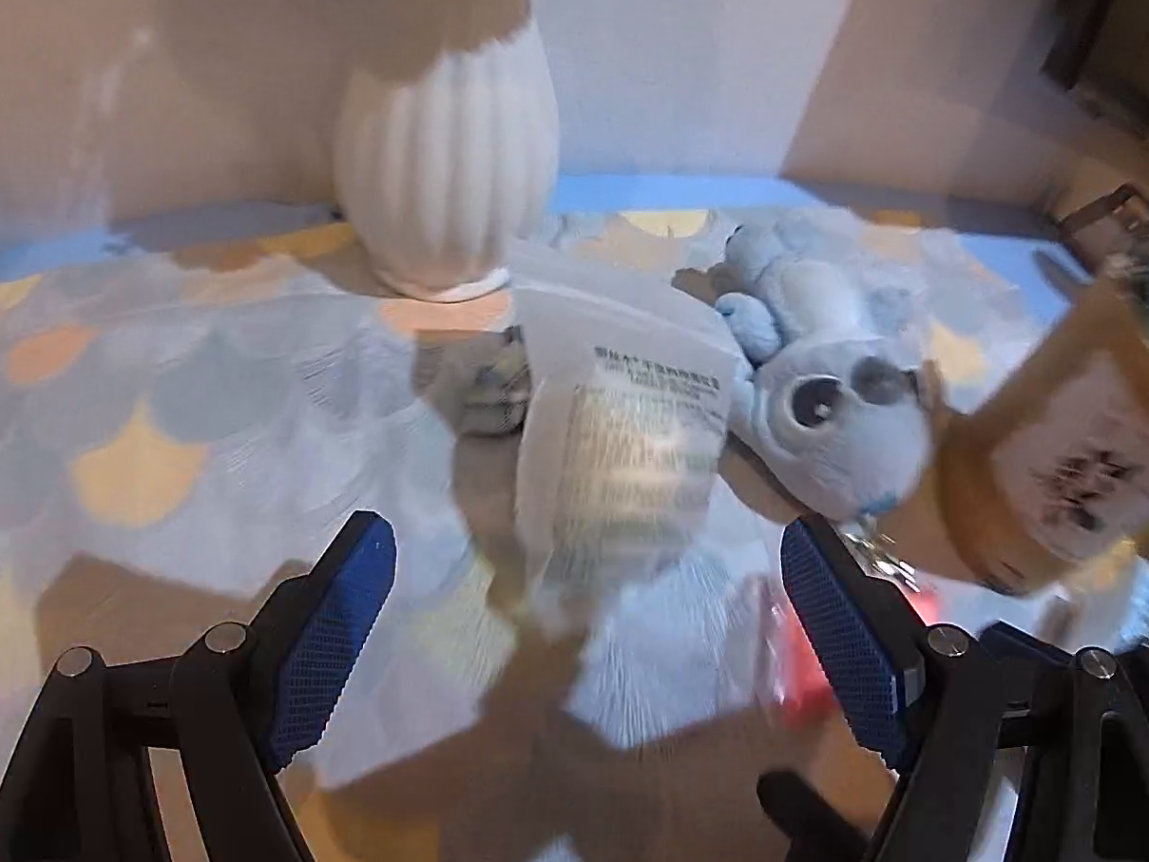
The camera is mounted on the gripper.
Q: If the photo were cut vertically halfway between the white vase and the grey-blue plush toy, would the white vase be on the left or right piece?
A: left
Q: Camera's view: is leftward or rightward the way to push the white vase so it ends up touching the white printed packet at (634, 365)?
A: rightward
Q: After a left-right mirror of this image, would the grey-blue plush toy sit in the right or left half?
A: left
